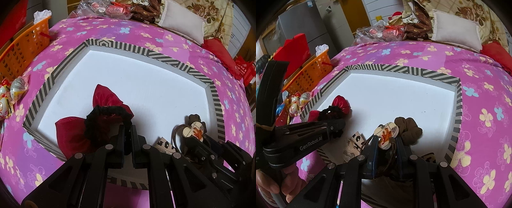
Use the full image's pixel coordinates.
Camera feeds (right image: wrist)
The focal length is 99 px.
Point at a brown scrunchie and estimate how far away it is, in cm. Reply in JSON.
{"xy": [408, 128], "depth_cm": 12.8}
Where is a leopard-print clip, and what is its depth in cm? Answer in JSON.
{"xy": [357, 137], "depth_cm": 14.2}
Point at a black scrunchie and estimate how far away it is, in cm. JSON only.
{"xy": [331, 111], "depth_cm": 18.0}
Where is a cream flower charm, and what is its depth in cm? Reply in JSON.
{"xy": [386, 134], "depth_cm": 11.7}
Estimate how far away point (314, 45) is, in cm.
72.4
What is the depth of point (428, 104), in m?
0.162
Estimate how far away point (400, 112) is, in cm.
16.8
